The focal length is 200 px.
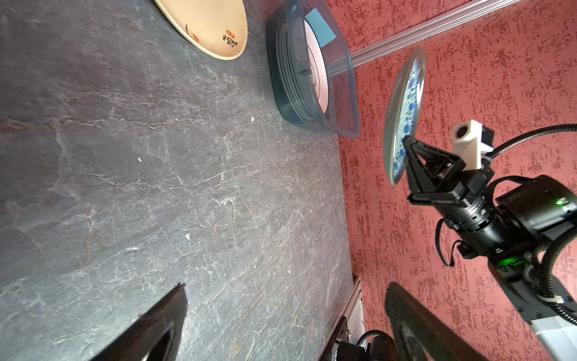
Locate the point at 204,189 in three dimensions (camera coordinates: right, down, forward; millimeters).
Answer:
(-91, 11, 227)

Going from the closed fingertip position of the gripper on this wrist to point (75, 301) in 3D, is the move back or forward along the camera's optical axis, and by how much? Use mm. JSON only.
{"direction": "forward", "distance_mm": 39}

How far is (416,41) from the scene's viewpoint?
0.64 m

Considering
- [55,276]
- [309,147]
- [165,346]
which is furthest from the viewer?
[309,147]

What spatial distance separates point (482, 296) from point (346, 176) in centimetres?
49.5

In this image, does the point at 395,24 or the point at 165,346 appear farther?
the point at 395,24

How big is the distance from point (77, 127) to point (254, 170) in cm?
18.9

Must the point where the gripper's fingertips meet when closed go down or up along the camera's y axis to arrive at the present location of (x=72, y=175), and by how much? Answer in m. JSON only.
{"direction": "up", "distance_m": 0.053}

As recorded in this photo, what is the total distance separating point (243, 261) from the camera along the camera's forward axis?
0.27 m

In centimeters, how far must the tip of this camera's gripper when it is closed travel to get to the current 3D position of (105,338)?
14.8

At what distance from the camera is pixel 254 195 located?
0.30 meters

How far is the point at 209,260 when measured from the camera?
0.22m

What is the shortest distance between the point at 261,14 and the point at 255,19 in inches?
1.12

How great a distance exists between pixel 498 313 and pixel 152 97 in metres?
0.90

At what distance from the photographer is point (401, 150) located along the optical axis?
29.9 centimetres

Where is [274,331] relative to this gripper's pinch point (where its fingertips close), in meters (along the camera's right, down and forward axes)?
(-0.017, 0.163, 0.211)

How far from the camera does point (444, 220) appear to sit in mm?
309

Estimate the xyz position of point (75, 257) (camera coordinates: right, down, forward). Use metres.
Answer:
(-0.142, 0.049, 0.136)

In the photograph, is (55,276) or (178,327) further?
(55,276)

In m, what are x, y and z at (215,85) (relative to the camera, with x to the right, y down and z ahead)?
(-0.090, -0.110, 0.256)

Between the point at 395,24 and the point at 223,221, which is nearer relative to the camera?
the point at 223,221

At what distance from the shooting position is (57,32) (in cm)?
14.0

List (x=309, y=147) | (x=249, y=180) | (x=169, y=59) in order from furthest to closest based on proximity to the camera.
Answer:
1. (x=309, y=147)
2. (x=249, y=180)
3. (x=169, y=59)

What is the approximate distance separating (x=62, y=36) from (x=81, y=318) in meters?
0.18

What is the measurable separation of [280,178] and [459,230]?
11.27 inches

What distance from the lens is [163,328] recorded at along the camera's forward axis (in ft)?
0.25

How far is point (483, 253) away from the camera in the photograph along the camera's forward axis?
295mm
